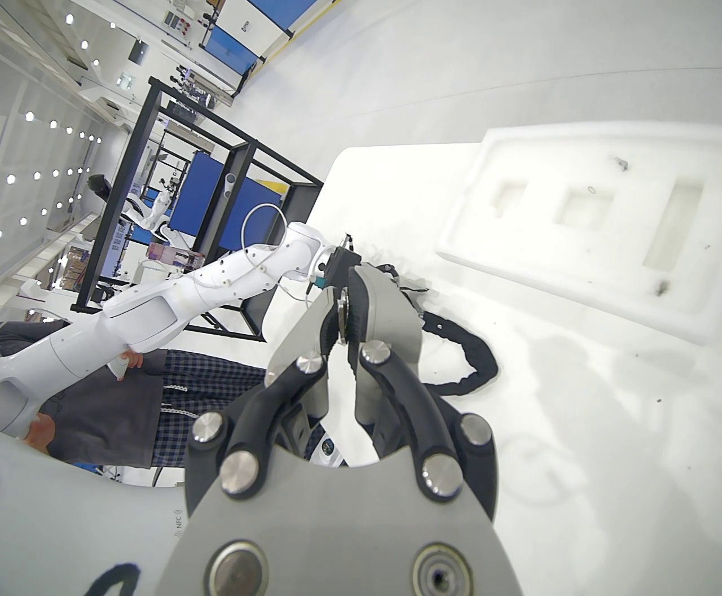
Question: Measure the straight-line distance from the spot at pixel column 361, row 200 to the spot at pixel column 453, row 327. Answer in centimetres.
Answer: 40.1 centimeters

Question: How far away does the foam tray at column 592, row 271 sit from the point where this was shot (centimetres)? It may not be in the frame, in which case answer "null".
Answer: 27.1 centimeters

